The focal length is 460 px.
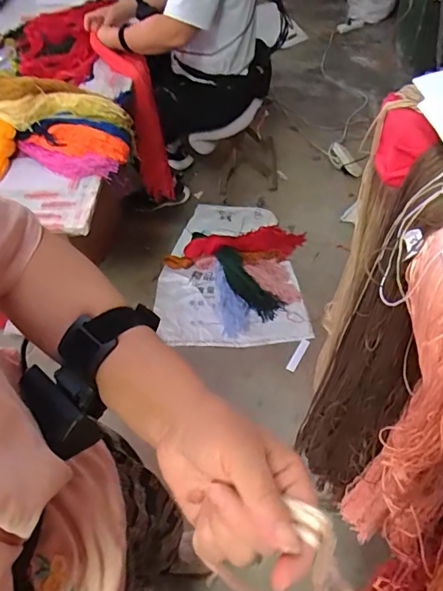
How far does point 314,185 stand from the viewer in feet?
6.552

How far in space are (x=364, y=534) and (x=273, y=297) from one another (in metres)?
0.900

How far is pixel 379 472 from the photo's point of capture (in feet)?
1.942

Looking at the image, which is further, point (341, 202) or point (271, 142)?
point (271, 142)

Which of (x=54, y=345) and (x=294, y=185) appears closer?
(x=54, y=345)

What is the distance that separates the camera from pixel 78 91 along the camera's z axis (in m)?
1.162

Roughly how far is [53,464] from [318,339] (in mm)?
1244

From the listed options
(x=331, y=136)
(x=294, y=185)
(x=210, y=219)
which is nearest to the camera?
(x=210, y=219)

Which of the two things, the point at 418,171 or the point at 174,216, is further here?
the point at 174,216

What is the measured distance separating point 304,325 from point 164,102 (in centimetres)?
87.1

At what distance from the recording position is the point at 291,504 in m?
0.228

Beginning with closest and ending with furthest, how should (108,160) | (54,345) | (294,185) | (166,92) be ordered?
(54,345)
(108,160)
(166,92)
(294,185)

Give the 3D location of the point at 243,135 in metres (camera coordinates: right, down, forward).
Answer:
(0.093, -0.681, 1.972)

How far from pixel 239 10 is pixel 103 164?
637 millimetres

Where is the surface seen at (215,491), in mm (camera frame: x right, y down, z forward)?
(-3, 100, 235)

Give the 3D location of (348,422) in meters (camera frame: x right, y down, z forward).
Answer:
(0.154, 0.154, 0.558)

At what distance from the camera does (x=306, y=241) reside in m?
1.750

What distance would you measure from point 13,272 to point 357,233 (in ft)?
1.147

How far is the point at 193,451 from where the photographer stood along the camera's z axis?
9.94 inches

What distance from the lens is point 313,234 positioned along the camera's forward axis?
177.7 cm

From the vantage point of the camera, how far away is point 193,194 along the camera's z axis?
192.1 centimetres

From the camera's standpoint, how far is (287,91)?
233.2cm

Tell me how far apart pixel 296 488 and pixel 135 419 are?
0.371ft
